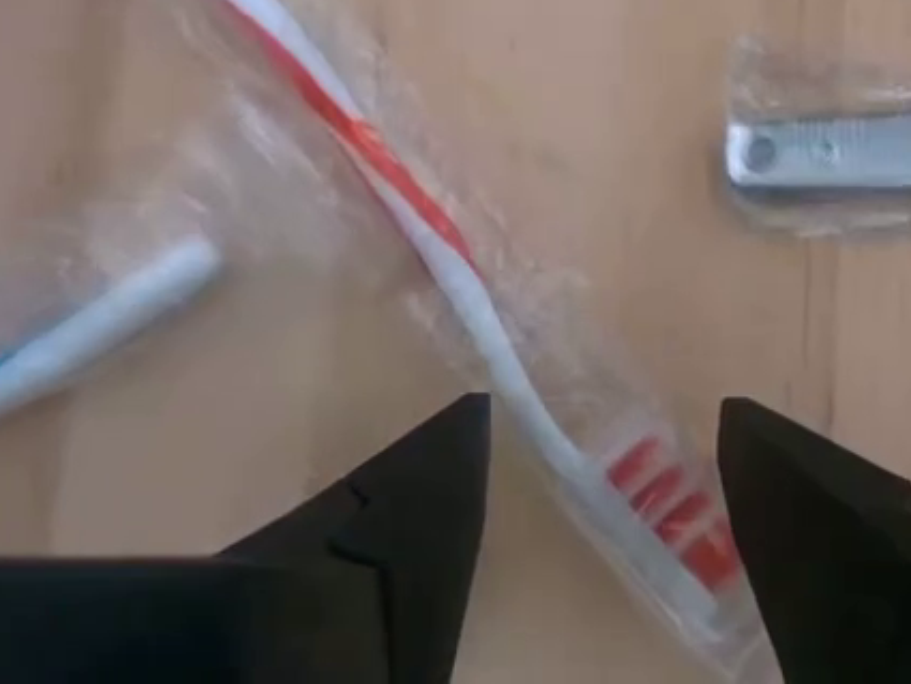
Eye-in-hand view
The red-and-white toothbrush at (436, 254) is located 1.7 inches from the end effector's fingertips.
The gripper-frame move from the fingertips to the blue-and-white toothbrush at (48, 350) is 3.7 inches to the left, 0.3 inches up and 0.3 inches forward.
